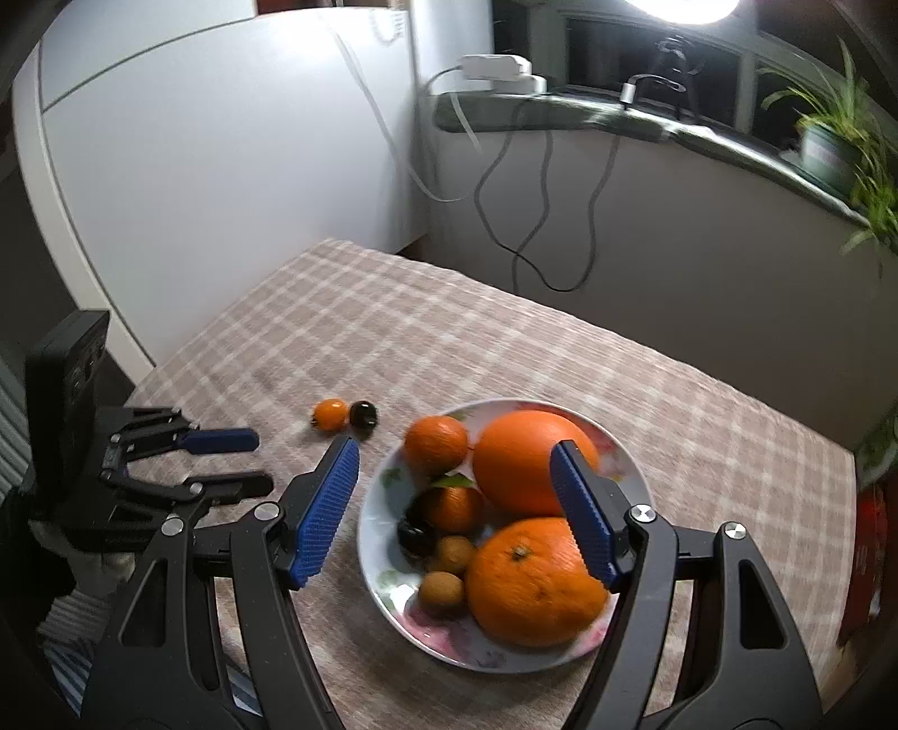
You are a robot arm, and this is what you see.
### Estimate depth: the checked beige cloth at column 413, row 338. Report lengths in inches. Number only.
13.3

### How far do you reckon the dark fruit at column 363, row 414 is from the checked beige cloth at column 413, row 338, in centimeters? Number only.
10.7

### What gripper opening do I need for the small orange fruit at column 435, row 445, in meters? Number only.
0.037

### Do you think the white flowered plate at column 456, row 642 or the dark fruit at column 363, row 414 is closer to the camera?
white flowered plate

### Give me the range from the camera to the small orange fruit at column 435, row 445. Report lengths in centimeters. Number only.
18.7

